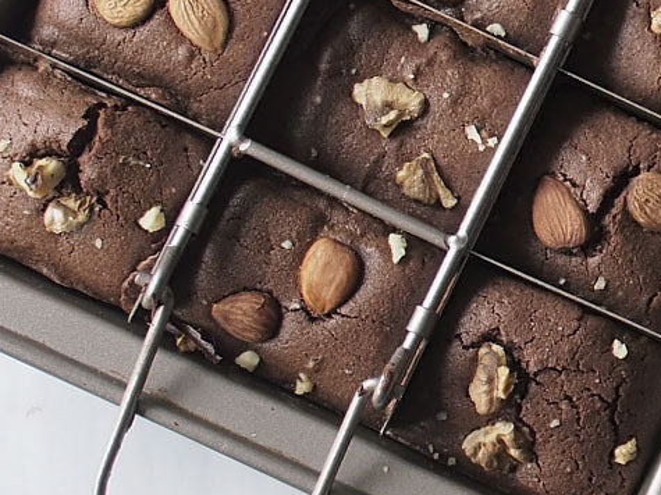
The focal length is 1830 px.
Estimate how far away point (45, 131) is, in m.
0.482
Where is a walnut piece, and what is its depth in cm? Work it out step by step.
Location: (491, 380)
Edges: (487, 415), (494, 342)
Size in pixels = √((494 − 487)² + (415 − 342)²) = 73 px
Actual size ≈ 1.9 cm
Depth = focal length × actual size / size in pixels = 1830 × 1.9 / 73 = 47.6 cm
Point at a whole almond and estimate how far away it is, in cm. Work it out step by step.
Location: (329, 276)
Edges: (317, 314), (337, 241)
Size in pixels = √((337 − 317)² + (314 − 241)²) = 76 px
Actual size ≈ 2.0 cm
Depth = focal length × actual size / size in pixels = 1830 × 2.0 / 76 = 48.2 cm
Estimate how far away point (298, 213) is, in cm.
48.6
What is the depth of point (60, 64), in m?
0.481
